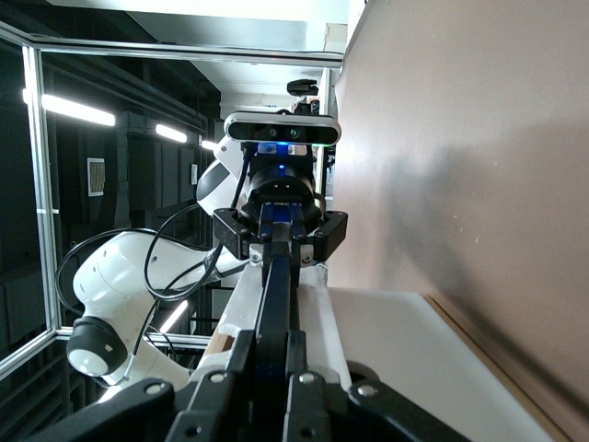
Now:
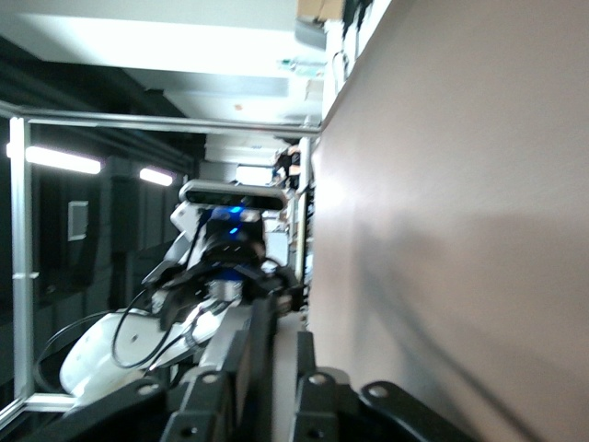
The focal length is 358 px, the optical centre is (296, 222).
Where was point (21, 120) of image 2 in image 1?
[32, 48]
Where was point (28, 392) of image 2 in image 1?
[57, 324]
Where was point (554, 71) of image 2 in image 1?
out of view
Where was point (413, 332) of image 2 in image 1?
[471, 181]
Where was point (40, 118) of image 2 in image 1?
[53, 46]
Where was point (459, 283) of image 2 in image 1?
[549, 73]
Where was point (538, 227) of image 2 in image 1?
out of view
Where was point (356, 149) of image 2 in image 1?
[392, 42]
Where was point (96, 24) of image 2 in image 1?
out of view
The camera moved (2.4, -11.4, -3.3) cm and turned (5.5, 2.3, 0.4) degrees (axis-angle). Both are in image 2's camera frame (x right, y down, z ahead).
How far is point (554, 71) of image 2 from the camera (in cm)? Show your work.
In image 1: out of view, so can't triangulate
Depth ≈ 17.5 cm
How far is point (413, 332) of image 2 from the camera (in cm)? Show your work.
In image 1: (471, 181)
Lens distortion: small
With the camera's turn undone = (471, 181) rotated by (-5.5, -2.3, -0.4) degrees = (452, 215)
Shift in y = 215 − 332 = -117 px
Pixels from centre = 215 − 222 = -7 px
Depth = (focal length × move down − pixels from centre × move ahead) / shift = (358 × (-11.4) − (-7) × (-3.3)) / (-117) = (-4081.2 − 23.1) / (-117) = -4104.3 / (-117) = 35.1 cm
